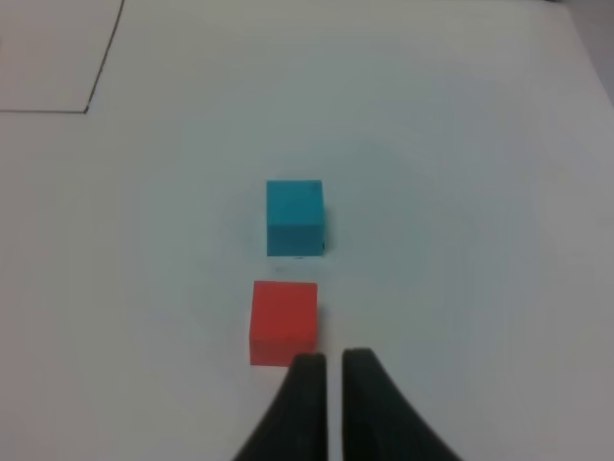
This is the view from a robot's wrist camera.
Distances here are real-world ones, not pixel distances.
Q: I want to know how far the point at x=359, y=94 is from the point at x=438, y=32.
A: 14.4 centimetres.
Q: Where along the depth axis is the point at x=252, y=209, counting from the camera?
A: 46.9 centimetres.
Q: is the point at x=494, y=52 further away than 30 centimetres from cam
(Y/N)
A: Y.
Q: Give the depth of the point at x=25, y=433 relative to the camera.
A: 34.9 centimetres.
